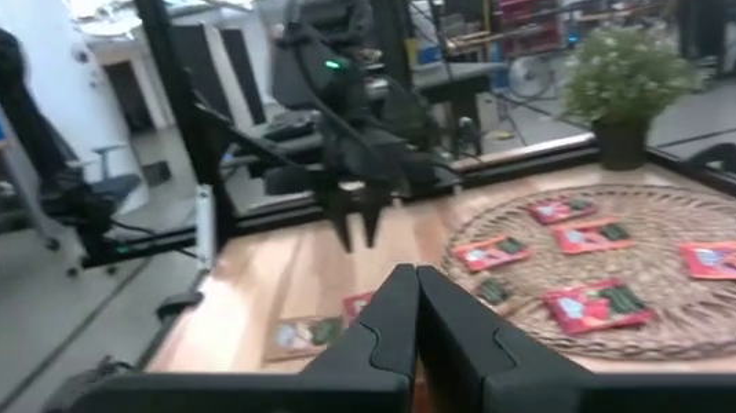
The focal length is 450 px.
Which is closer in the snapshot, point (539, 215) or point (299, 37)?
point (299, 37)

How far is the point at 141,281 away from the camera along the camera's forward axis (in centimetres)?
271.0

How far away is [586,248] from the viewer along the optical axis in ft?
1.632

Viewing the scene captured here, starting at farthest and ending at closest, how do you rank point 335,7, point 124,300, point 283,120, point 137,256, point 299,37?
point 124,300
point 283,120
point 137,256
point 335,7
point 299,37

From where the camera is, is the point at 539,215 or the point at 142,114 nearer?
the point at 539,215

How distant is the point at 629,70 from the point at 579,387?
70.4cm

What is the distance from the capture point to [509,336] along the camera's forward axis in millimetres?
69

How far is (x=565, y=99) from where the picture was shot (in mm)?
701

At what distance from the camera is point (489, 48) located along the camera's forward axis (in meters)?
4.380

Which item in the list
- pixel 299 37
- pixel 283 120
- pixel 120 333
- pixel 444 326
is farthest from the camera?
pixel 120 333

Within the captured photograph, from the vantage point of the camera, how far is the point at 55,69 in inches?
133.24

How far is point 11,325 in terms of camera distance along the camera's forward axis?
2.514 metres

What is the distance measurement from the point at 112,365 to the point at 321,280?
0.813 feet

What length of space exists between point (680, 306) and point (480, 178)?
42.0cm

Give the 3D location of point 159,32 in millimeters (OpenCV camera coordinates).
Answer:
(-318, -266, 683)

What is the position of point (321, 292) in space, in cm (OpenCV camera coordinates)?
(-5.7, 10.7, 55.8)

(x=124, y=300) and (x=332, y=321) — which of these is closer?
(x=332, y=321)

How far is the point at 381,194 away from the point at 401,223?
0.211 m

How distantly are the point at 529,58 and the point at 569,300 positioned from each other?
14.895ft

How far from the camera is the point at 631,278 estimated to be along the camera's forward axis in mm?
437

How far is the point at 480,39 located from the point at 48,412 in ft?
14.970

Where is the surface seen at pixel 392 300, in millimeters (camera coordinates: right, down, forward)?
(5, 18, 85)

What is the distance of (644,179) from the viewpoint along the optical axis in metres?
0.656
